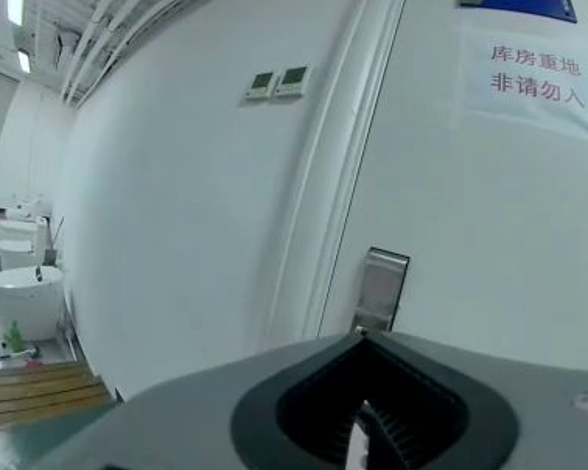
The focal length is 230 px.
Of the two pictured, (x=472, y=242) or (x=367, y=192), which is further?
(x=367, y=192)

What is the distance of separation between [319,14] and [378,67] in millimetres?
325

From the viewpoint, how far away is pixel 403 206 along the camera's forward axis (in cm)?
36.6

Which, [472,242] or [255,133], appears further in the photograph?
[255,133]

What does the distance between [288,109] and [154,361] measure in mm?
936

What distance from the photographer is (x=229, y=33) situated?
30.28 inches

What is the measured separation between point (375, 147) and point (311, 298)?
31.1cm

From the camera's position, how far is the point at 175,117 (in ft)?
2.826

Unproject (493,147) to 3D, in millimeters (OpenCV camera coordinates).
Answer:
(324, -148, 282)

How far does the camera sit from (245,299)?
0.546 metres

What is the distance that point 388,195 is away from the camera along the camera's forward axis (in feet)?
1.257

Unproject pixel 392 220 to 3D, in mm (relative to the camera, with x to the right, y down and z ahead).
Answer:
(167, -25, 375)

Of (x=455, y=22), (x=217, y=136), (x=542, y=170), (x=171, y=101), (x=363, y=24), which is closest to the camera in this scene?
(x=542, y=170)

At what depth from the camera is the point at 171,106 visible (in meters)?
0.899

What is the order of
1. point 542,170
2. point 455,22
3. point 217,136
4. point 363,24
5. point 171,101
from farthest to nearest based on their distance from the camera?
point 171,101
point 217,136
point 363,24
point 455,22
point 542,170

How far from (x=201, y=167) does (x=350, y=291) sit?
22.25 inches

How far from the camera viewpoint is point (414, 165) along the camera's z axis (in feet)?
1.179

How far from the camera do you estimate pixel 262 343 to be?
505mm

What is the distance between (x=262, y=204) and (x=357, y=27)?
48.9 centimetres

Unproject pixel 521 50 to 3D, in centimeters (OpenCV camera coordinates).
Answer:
(41.9, -37.0, 23.9)

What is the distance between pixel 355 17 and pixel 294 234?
0.562 meters

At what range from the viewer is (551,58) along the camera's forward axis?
0.668ft
